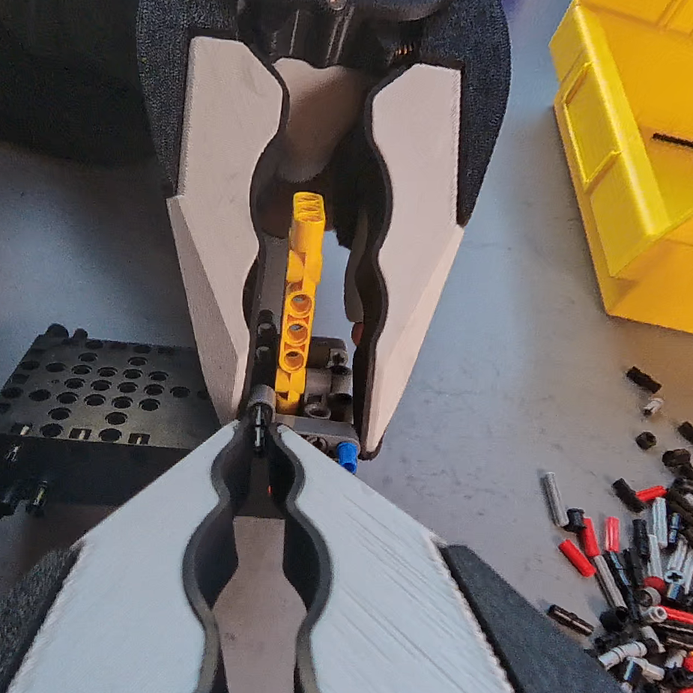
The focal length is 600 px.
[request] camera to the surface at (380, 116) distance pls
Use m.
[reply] 0.179 meters or so.
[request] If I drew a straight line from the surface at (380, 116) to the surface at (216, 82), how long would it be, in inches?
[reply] Close to 1.7 inches.
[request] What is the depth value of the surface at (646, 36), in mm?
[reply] 442 millimeters or so.
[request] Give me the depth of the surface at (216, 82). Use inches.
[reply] Roughly 6.7 inches.
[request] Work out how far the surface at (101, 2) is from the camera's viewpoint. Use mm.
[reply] Estimated at 262 millimeters.
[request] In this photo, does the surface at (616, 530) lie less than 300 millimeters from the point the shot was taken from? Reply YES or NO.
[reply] YES.
